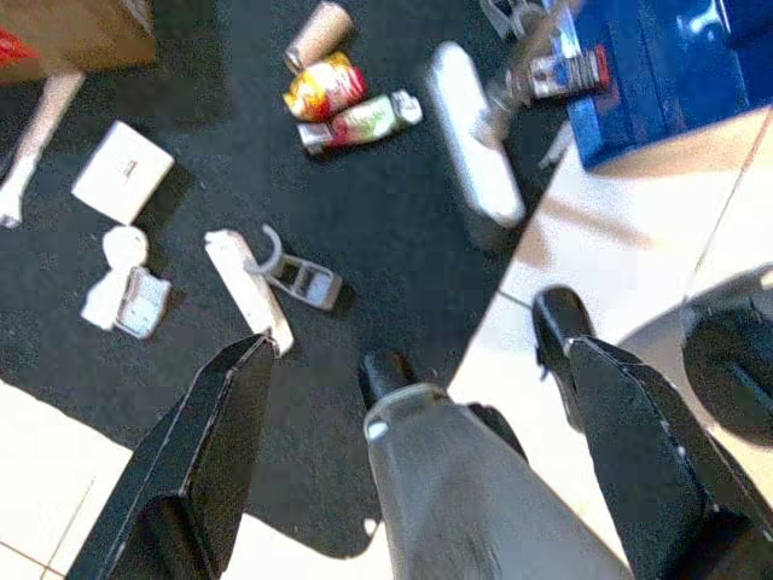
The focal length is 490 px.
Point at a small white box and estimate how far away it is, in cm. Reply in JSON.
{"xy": [127, 166], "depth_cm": 57.8}
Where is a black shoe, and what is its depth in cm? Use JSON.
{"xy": [559, 314], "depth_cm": 61.1}
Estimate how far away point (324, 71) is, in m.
0.589
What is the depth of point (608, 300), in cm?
64.2
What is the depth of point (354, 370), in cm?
63.1
